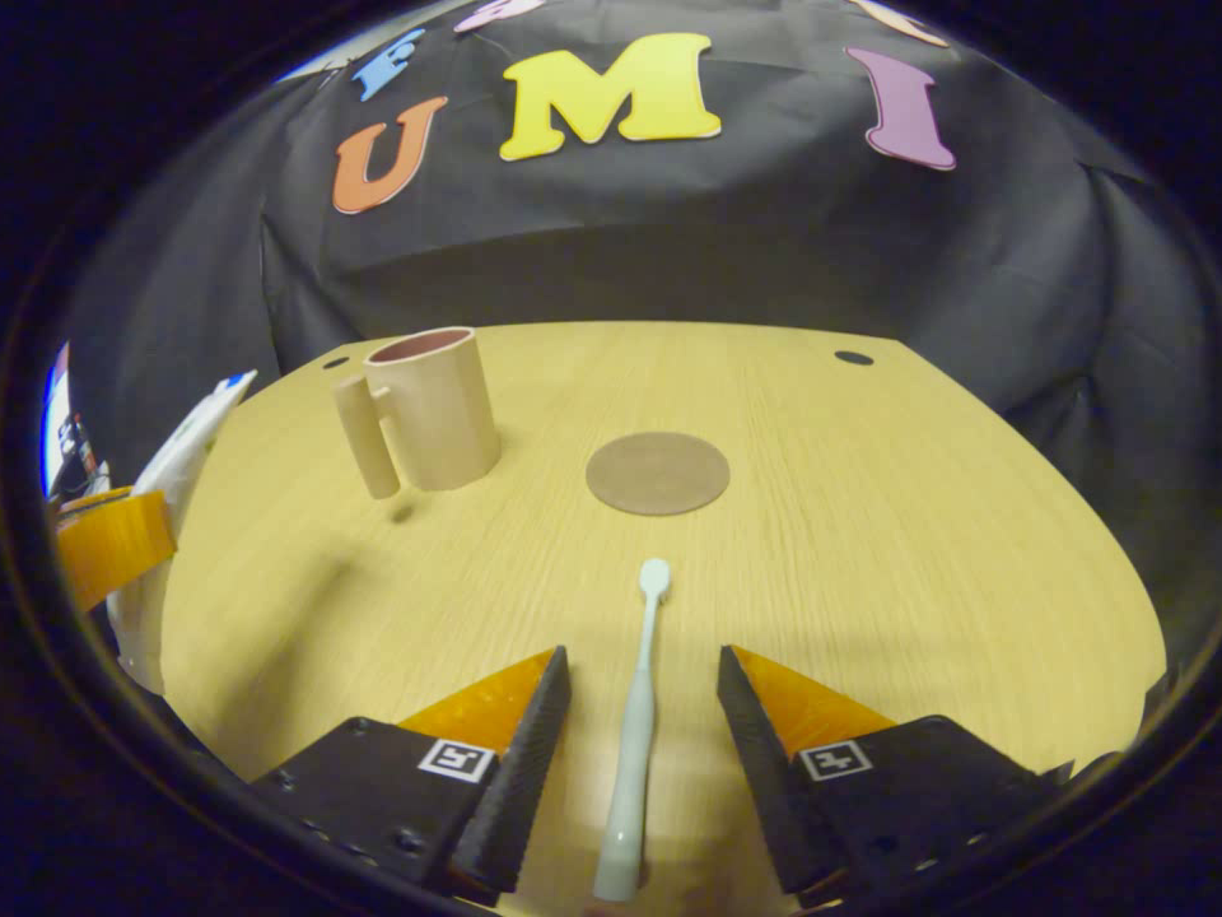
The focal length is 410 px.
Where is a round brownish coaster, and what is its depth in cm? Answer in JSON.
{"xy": [660, 473], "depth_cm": 26.7}
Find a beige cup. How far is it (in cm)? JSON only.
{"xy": [416, 390], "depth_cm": 20.4}
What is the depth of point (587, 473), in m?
0.267
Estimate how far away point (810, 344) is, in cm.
54.3
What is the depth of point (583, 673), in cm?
14.7
